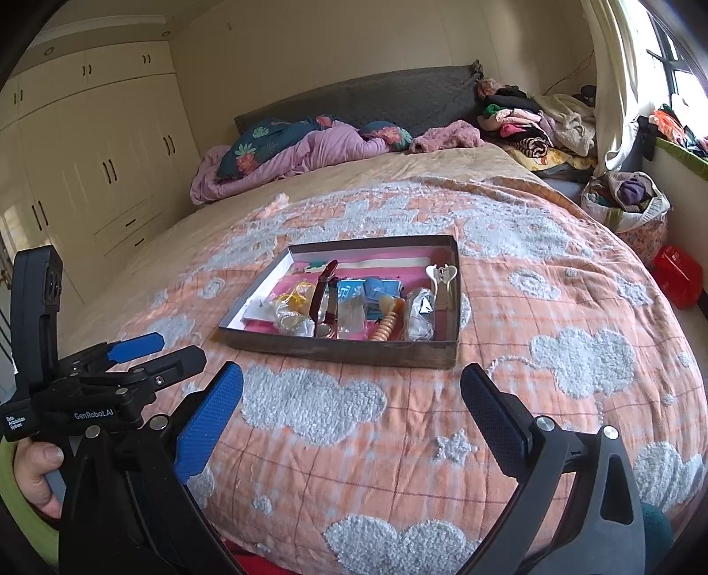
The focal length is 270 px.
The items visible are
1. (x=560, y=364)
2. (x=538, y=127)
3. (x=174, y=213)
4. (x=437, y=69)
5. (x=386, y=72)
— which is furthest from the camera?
(x=174, y=213)

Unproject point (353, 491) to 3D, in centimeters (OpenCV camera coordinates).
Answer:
(0.2, 16.6, 18.0)

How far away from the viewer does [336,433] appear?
0.756 ft

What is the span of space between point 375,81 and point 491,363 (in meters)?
2.180

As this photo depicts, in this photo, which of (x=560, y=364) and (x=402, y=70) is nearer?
(x=560, y=364)

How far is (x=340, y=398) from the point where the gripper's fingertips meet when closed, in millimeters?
153

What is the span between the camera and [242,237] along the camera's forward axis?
2.405 feet

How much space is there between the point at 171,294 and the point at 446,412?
0.602m

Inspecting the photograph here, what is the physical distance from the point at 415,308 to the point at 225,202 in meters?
1.510

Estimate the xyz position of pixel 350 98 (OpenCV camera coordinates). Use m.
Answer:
(-0.006, -1.494, 1.732)

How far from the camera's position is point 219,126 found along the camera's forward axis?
2.189 metres

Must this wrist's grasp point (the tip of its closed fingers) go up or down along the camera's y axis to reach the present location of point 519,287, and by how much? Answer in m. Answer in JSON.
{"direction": "up", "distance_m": 0.041}

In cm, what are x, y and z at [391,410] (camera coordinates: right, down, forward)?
(3.8, 11.3, 23.7)

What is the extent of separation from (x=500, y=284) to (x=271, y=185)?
1418 mm

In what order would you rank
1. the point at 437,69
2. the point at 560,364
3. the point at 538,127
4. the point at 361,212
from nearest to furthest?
the point at 560,364, the point at 361,212, the point at 538,127, the point at 437,69

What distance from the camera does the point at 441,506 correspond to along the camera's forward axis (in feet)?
0.503

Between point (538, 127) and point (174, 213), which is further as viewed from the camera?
point (174, 213)

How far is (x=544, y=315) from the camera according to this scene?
264 millimetres

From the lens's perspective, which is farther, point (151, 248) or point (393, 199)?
point (151, 248)

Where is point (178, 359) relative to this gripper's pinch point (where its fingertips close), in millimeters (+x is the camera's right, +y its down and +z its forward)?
(-104, 4, 5)

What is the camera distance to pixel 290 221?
73.5cm

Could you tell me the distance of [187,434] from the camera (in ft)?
0.210

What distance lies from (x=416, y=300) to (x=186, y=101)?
10.804 feet

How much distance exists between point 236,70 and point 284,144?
1474mm

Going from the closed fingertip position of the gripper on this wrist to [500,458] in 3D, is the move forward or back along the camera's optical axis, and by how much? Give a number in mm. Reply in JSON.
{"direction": "back", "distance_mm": 62}

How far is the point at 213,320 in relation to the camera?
16.44 inches

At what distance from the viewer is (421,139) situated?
1.310m
